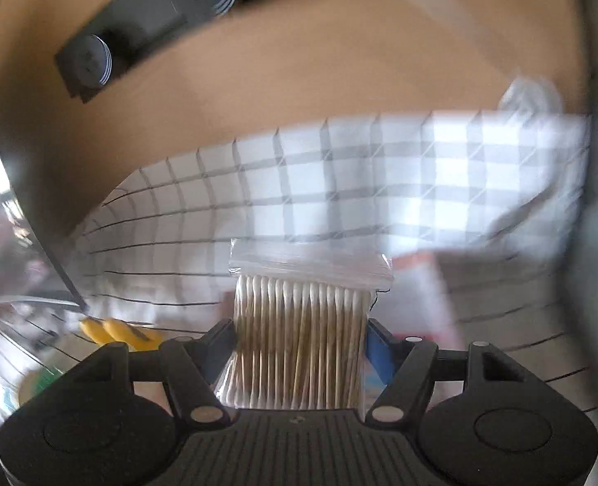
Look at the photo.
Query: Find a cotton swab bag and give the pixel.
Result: (302, 337)
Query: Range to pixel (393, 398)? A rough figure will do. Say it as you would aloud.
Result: Six centimetres.
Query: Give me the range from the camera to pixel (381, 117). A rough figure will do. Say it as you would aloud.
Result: Twenty-five centimetres.
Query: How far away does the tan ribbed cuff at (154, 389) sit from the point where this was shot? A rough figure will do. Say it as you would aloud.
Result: Not in the image.
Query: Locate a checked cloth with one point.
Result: (376, 180)
